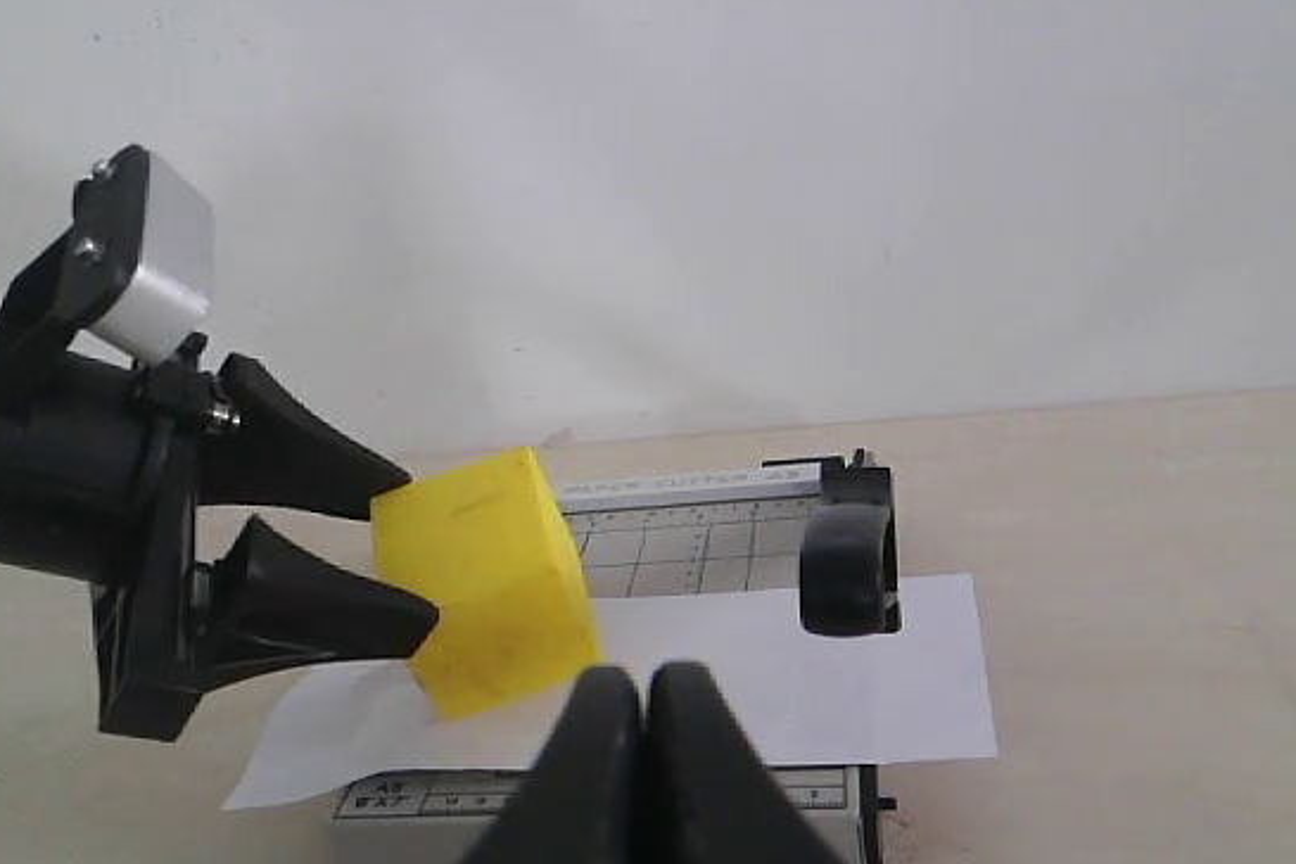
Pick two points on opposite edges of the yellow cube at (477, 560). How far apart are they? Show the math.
Actual size ≈ 8.2 cm
Edge pixels: (449, 473), (522, 696)
Size in the image = sqrt((522 - 449)^2 + (696 - 473)^2) = 235 px
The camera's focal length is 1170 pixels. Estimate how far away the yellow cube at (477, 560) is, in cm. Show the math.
Depth = focal length * actual size / size in the image = 1170 * 8.2 / 235 = 40.8 cm
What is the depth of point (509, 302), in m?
0.696
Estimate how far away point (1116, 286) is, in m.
0.625
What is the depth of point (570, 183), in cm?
65.5
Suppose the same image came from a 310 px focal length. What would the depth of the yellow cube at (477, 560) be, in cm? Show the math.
Depth = focal length * actual size / size in the image = 310 * 8.2 / 235 = 10.8 cm
